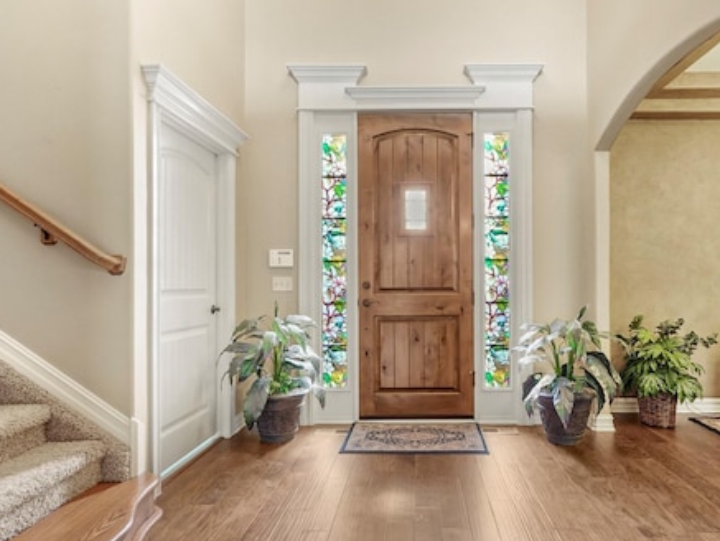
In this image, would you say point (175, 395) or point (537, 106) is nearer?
point (175, 395)

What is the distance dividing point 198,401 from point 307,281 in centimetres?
112

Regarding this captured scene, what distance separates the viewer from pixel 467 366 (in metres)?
3.75

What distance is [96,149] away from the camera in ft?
8.23

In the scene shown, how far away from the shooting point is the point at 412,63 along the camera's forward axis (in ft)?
12.7

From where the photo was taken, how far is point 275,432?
3.37 meters

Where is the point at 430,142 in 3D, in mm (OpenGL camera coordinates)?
(553, 970, -3844)

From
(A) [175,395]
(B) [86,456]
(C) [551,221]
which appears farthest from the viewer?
(C) [551,221]

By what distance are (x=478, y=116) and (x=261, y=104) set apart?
64.9 inches

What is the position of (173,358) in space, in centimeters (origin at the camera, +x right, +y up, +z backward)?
(-104, -50, -298)

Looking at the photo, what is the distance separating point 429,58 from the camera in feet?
12.6

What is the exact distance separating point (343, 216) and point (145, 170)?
158 cm

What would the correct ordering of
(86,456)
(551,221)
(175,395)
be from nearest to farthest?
(86,456), (175,395), (551,221)

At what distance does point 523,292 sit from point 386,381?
48.7 inches

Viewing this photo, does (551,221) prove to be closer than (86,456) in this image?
No

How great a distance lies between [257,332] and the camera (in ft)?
11.3

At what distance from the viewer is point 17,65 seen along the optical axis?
8.41 ft

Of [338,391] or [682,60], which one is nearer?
[682,60]

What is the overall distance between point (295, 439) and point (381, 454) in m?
0.67

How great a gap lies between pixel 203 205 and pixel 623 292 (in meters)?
3.23

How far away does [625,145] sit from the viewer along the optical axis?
3.90 m

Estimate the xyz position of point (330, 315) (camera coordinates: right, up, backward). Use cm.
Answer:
(-21, -35, -389)

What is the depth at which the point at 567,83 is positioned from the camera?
3719mm
